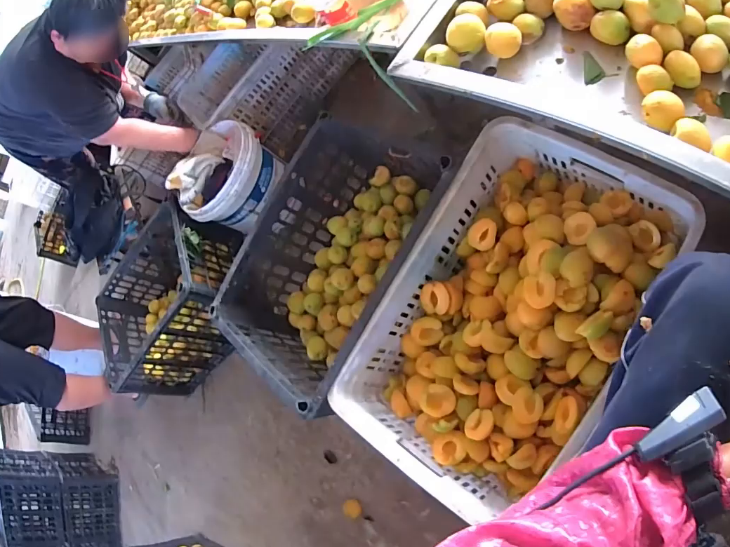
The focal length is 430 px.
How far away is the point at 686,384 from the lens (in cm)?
24.4

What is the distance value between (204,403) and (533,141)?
113.5 centimetres

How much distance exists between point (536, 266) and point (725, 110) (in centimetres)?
33.4

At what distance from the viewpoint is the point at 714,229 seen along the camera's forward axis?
655 mm

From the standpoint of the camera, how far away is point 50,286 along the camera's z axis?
270.2 centimetres

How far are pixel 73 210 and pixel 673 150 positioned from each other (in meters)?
1.391

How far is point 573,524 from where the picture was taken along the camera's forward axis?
0.762 feet

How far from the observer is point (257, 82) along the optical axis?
1097mm

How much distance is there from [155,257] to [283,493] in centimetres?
86.9

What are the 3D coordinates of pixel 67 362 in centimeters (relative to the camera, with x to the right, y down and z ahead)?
(-131.3, 36.4, 153.4)

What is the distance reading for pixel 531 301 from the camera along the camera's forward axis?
1.729ft

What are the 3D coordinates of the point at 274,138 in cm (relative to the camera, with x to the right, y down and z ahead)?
(-28.1, -40.6, 124.5)

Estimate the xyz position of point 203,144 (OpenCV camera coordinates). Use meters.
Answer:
(-0.423, -0.331, 1.029)

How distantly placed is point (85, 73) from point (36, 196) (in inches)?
59.81

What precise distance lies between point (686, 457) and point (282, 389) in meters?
0.604

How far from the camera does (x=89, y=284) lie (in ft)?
7.072

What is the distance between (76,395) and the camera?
45.55 inches

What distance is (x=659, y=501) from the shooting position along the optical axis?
20.8cm
